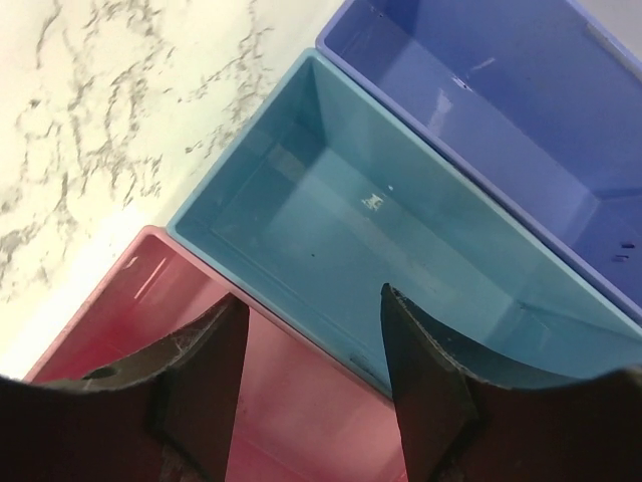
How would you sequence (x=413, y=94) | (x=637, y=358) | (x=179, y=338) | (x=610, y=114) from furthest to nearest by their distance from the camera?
(x=413, y=94), (x=610, y=114), (x=637, y=358), (x=179, y=338)

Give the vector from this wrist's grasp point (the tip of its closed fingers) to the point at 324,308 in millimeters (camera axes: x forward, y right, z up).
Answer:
(43, 5, -12)

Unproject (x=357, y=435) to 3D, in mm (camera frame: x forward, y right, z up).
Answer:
(196, 19, -97)

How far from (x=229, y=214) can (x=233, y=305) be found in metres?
0.067

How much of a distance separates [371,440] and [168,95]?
0.644 feet

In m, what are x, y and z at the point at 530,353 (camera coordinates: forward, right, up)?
(0.175, 0.095, -0.050)

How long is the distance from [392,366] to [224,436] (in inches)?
2.13

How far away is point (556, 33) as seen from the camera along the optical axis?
0.151 meters

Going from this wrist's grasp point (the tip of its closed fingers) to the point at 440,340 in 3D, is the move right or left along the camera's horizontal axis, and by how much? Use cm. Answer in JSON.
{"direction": "right", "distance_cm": 3.0}

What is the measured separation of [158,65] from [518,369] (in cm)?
19.3

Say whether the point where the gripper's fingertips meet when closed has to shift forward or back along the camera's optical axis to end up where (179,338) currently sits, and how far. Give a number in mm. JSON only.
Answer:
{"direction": "back", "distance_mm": 54}

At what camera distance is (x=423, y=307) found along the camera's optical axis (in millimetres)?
193

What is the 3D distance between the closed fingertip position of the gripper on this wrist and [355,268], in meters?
0.049

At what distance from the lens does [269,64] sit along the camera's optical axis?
0.631 ft

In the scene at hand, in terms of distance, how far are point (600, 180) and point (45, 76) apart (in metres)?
0.274

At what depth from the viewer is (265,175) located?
0.184 meters

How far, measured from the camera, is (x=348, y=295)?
7.60 inches

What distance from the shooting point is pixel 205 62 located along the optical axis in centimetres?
18.9

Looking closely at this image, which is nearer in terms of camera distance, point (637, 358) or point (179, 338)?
point (179, 338)

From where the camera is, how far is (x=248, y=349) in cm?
18.6

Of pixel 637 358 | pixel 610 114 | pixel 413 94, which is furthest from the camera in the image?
pixel 413 94

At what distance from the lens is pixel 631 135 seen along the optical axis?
0.167m

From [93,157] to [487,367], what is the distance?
187 mm

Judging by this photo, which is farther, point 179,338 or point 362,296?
point 362,296

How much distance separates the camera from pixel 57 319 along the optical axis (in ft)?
0.600

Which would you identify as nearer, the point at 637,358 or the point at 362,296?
the point at 637,358

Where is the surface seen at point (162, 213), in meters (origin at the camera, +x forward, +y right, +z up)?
(0.188, -0.076, 0.014)
